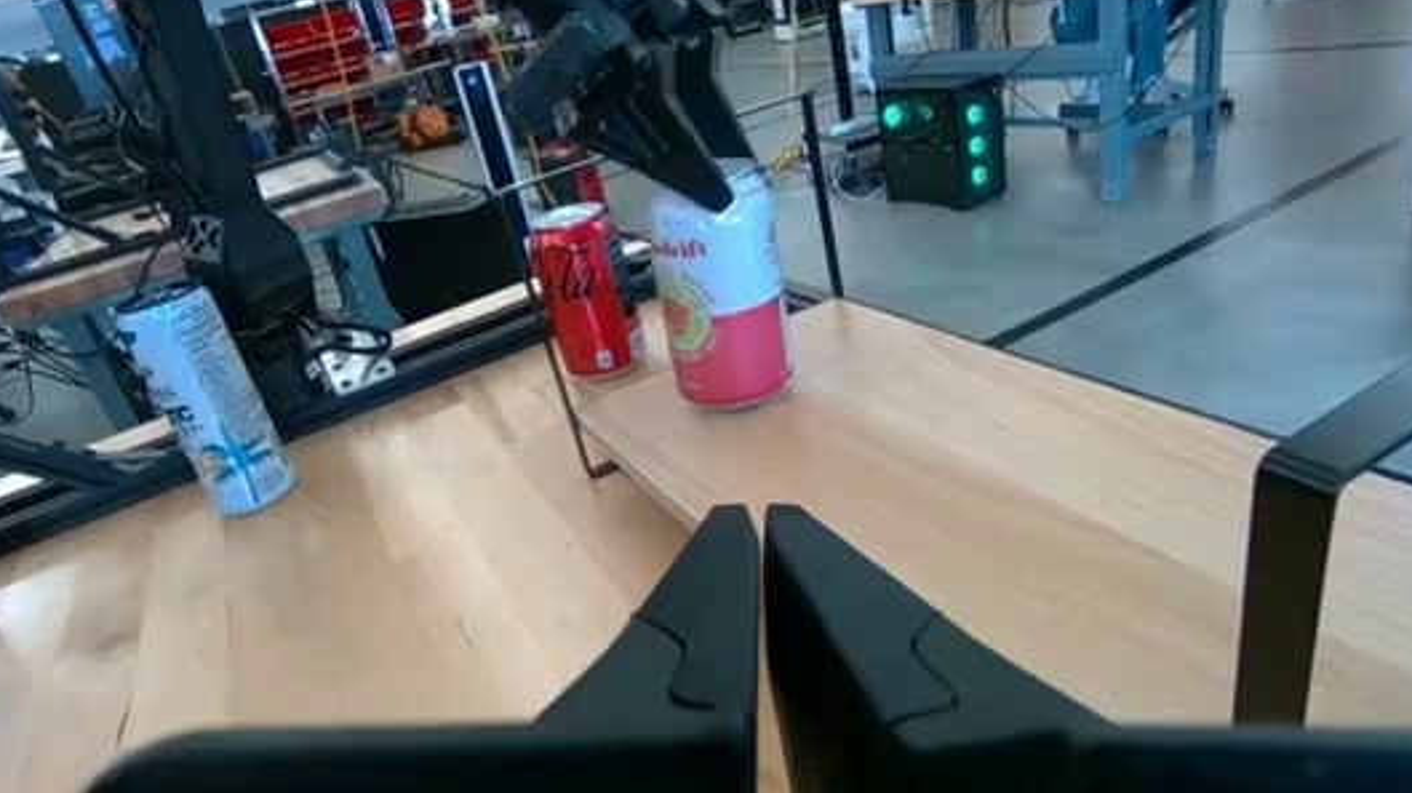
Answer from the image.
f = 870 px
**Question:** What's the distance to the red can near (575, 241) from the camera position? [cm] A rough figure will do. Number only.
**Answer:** 61

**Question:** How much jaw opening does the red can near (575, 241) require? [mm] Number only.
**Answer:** 51

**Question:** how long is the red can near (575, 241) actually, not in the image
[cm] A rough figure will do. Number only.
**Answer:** 13

